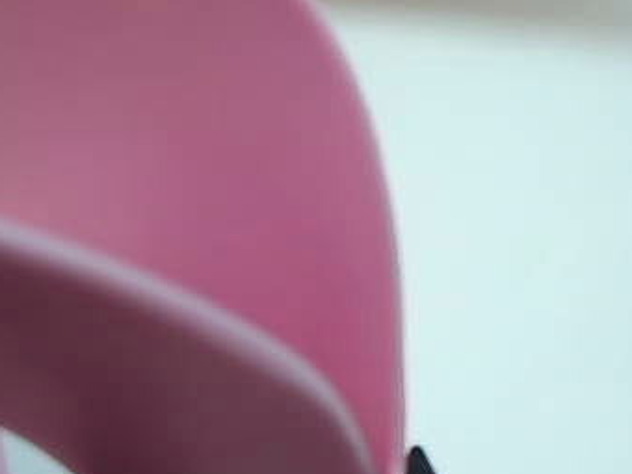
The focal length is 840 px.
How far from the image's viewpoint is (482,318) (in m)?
0.30

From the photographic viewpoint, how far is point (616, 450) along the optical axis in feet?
0.86

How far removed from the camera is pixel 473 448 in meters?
0.27

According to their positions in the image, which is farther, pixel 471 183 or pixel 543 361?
pixel 471 183

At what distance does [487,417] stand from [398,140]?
0.14 metres

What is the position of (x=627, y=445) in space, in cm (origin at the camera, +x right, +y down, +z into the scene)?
(9.6, 6.4, 26.4)

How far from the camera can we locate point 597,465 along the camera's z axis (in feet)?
0.85

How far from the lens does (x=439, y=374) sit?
287 mm

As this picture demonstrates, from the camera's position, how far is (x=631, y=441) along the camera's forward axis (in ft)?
0.87

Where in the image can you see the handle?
[125,348]

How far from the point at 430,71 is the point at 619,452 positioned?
0.21 metres

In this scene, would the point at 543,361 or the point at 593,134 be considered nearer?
the point at 543,361

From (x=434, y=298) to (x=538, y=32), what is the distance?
0.619 feet

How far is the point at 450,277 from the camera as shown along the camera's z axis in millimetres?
315

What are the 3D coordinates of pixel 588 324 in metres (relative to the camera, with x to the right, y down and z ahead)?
(0.095, 0.031, 0.296)

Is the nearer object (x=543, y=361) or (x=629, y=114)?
(x=543, y=361)

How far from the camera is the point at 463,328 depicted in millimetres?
299

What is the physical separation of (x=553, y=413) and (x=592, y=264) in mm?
68
